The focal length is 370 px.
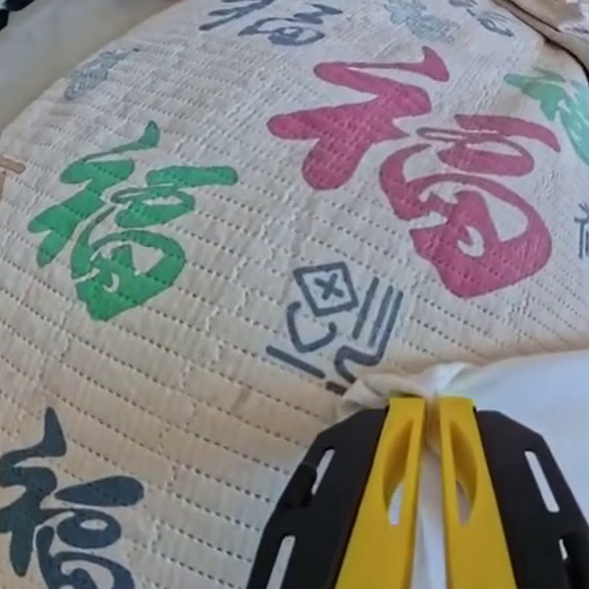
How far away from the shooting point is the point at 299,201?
0.19m

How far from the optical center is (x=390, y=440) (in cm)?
9.2

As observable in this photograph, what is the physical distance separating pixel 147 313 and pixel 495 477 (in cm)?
14.9

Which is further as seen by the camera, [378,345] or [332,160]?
[332,160]

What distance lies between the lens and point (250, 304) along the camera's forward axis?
0.17 m

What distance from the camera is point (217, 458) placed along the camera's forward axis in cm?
13.8

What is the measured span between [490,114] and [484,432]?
0.27 m

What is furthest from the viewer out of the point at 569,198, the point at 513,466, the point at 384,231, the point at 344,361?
the point at 569,198

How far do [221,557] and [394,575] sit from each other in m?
0.10

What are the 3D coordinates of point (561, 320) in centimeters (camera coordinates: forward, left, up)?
(18.6, -16.2, -0.9)

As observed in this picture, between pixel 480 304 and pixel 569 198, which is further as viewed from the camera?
pixel 569 198

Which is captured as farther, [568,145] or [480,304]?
[568,145]

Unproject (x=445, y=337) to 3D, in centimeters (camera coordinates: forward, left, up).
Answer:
(17.1, -7.4, -2.0)

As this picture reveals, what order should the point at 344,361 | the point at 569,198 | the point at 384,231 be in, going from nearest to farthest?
the point at 344,361, the point at 384,231, the point at 569,198

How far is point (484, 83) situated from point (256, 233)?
0.25m

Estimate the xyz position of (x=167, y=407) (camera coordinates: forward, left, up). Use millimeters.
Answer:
(146, 54, -42)

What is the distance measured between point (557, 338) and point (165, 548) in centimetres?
23.2

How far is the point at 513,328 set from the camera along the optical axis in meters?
0.18

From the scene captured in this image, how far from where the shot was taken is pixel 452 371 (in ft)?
0.51

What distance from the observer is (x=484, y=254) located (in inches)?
7.64

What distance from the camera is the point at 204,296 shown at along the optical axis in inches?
6.56

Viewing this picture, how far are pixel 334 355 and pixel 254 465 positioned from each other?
0.06 metres

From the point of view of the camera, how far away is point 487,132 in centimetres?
24.2
